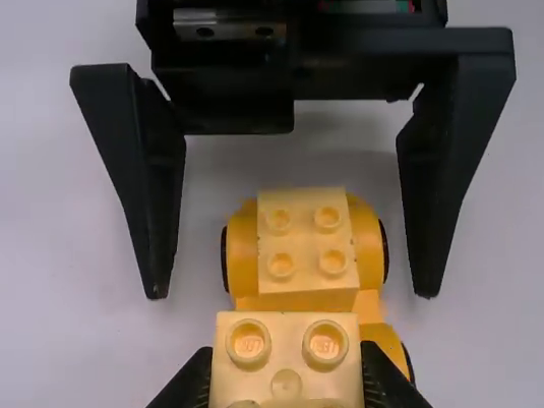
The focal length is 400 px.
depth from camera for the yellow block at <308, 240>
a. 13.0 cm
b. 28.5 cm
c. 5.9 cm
a.
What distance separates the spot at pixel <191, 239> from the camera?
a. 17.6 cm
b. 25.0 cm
a.
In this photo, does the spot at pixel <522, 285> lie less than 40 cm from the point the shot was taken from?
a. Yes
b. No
a.
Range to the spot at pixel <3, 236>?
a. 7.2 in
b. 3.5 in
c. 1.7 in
a.
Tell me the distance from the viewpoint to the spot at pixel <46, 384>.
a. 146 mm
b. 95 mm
a.
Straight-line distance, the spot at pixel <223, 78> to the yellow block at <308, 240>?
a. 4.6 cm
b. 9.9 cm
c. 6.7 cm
c.
